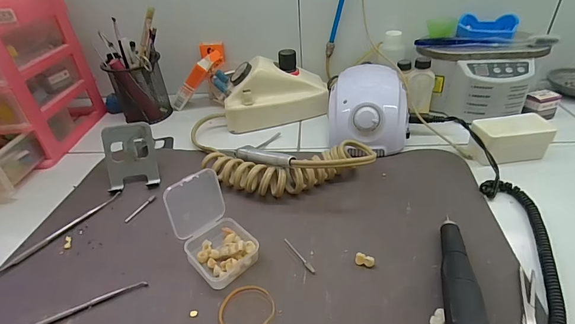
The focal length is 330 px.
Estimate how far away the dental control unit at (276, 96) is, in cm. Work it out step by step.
Endpoints: (224, 110), (326, 85)
Actual size ≈ 16.6 cm
Size in pixels = √((326 - 224)² + (110 - 85)²) = 105 px
Depth = focal length · actual size / size in pixels = 330 · 16.6 / 105 = 52.2 cm
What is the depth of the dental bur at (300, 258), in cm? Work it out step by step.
Endpoints: (285, 238), (314, 274)
Actual size ≈ 4.3 cm
Size in pixels = √((314 - 285)² + (274 - 238)²) = 46 px
Depth = focal length · actual size / size in pixels = 330 · 4.3 / 46 = 30.8 cm
